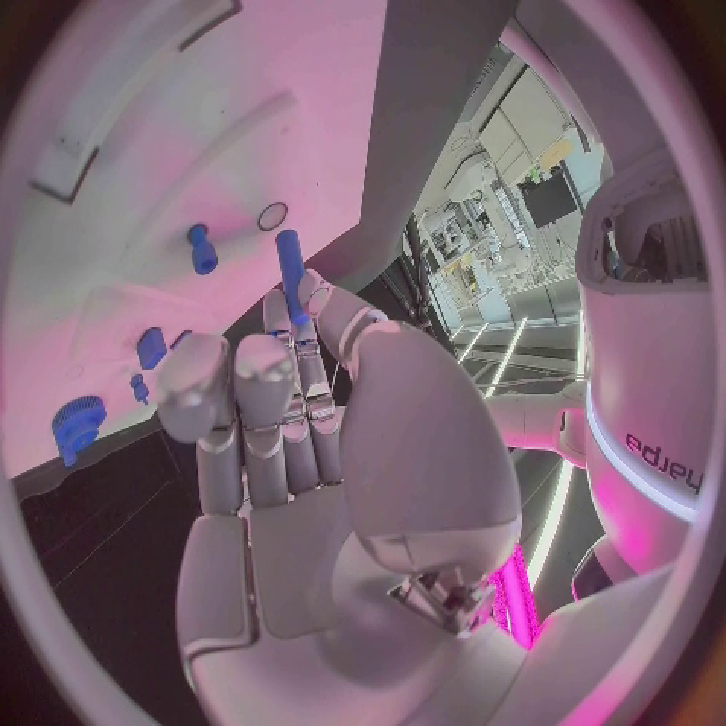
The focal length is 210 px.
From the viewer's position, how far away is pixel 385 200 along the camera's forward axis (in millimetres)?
222

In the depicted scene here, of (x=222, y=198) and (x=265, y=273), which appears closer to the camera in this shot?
(x=222, y=198)

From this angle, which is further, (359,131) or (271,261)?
(271,261)

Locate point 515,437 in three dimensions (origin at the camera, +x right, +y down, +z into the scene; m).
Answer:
(0.314, 0.123, 0.347)

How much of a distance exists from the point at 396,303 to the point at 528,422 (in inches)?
18.86

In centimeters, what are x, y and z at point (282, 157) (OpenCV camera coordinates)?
(-4.4, -9.3, 8.8)

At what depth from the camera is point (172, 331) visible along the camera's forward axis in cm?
12.7

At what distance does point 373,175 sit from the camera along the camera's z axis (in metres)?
0.163

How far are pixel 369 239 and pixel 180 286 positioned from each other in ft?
0.891

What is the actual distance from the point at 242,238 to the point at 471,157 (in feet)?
8.369

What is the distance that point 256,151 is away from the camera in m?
0.073

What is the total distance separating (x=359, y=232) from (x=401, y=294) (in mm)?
426

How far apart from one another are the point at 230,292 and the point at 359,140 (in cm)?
15.1

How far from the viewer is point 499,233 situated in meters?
2.203

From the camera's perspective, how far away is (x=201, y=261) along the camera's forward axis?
0.081 m

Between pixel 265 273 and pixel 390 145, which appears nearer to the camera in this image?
pixel 390 145

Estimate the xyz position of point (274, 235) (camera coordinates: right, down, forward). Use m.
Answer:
(-0.070, -0.082, 0.142)

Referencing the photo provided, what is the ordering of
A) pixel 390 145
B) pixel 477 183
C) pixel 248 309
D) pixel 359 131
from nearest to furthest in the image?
pixel 359 131, pixel 390 145, pixel 248 309, pixel 477 183

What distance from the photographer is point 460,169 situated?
1.730 m

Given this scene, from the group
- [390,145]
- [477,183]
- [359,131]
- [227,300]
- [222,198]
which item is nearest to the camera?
[222,198]

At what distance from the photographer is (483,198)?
2075 millimetres

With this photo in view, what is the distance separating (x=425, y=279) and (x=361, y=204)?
17.42 inches

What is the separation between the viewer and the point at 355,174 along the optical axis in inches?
5.71
